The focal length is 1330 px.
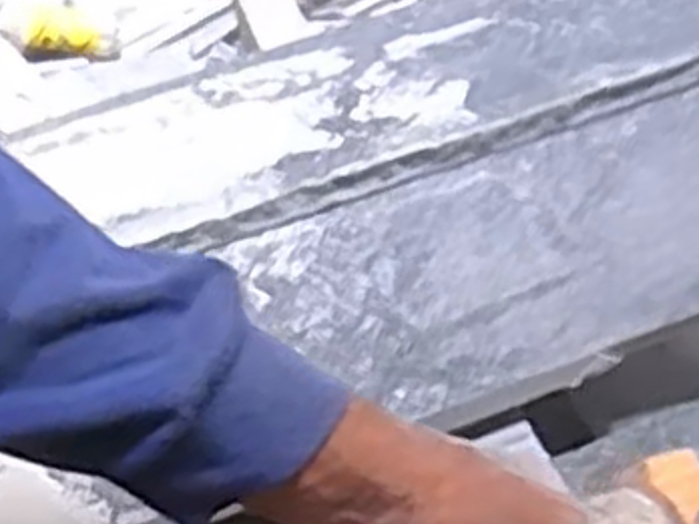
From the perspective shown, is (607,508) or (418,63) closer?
(607,508)

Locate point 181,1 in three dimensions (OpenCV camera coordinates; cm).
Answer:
(-24.7, -38.4, 195.8)

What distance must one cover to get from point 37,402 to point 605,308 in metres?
0.331

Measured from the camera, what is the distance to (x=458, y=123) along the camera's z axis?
72.6cm

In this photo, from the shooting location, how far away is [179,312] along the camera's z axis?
42.3 centimetres

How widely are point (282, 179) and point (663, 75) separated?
22.1 centimetres

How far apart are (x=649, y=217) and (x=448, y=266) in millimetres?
111

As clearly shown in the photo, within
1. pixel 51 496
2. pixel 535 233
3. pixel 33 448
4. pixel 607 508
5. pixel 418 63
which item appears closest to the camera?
pixel 33 448

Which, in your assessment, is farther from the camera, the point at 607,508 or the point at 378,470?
the point at 607,508

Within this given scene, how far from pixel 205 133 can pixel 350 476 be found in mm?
350

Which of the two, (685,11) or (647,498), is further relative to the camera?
(685,11)

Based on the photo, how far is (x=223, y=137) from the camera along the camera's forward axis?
0.747 m

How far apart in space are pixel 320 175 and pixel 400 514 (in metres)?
0.296

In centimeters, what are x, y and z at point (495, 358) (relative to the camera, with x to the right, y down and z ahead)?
(6.9, 4.6, 63.6)

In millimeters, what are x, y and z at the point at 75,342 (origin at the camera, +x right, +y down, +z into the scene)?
(-83, 24, 404)

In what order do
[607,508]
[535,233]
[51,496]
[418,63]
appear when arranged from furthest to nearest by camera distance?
[418,63]
[535,233]
[51,496]
[607,508]

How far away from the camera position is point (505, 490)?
44.9cm

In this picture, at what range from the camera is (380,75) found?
2.511 ft

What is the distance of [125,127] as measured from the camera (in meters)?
0.754

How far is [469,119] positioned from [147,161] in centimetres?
17.8

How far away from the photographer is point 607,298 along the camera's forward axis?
65.3 centimetres

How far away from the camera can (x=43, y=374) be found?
15.80 inches

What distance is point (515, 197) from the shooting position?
70.5cm
